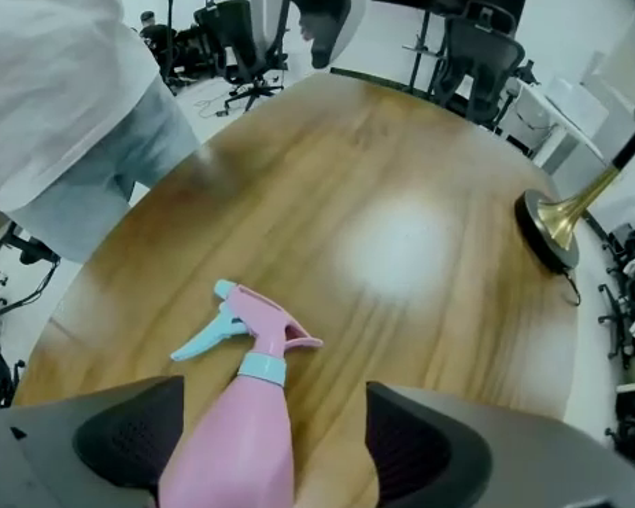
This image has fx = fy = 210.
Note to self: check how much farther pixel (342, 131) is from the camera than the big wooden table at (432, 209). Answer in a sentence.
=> Measured from the camera, pixel (342, 131) sits behind the big wooden table at (432, 209) by 62 mm.
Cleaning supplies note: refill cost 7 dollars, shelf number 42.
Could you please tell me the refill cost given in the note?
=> The refill cost given is 7 dollars.
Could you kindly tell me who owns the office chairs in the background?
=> Sorry, the photo can't show that.
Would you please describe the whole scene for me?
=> A gripper's two dark-tipped jaws are at the bottom of the view, with a pink and light blue spray bottle between them over a large brown table. A gold-coloured stem on a round black base stands at the right side of the table. A person in a white top stands at the left, and dark office chairs are visible in the bright room behind.
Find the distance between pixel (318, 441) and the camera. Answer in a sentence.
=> The photo places pixel (318, 441) at a depth of 130 mm.
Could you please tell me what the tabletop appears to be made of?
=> The tabletop appears to be made of wood.
